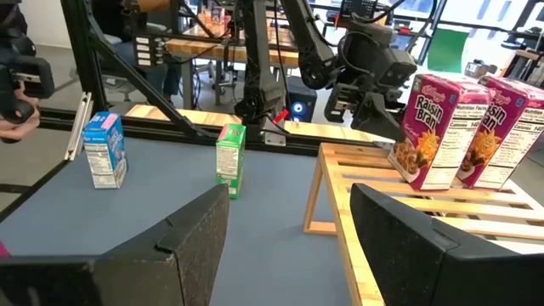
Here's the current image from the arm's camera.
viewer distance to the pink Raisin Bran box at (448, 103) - 268 mm
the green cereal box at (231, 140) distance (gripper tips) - 357 mm
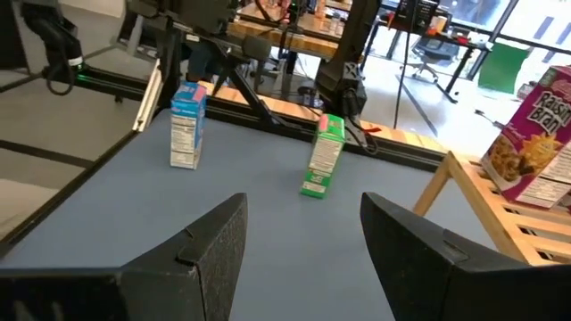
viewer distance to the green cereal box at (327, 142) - 426 mm
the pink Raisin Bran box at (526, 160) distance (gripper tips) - 279 mm
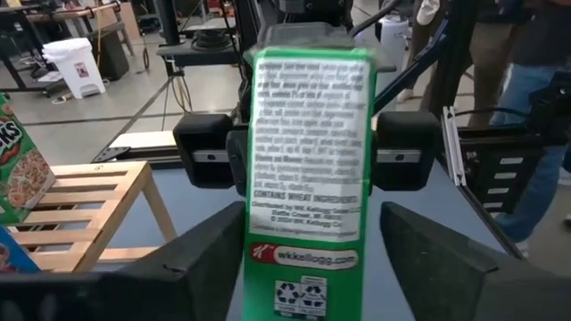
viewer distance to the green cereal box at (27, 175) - 285 mm
